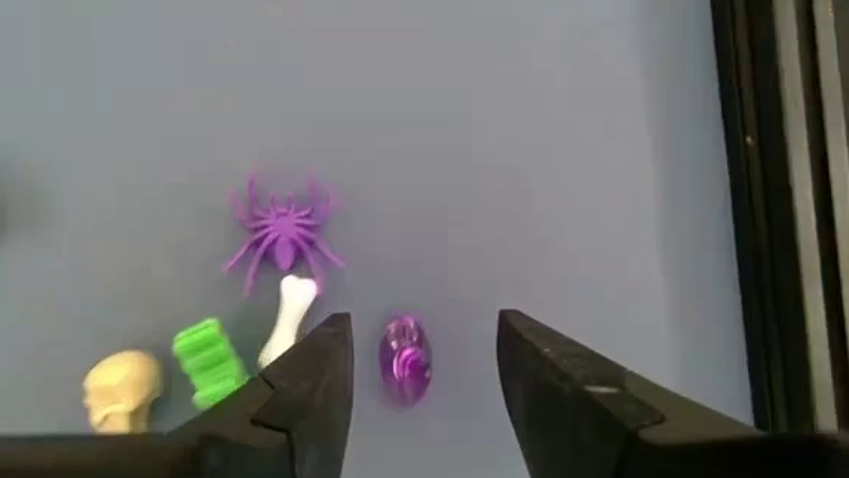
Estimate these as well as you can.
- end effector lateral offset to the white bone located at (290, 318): Left by 3 cm
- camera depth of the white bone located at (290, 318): 12 cm
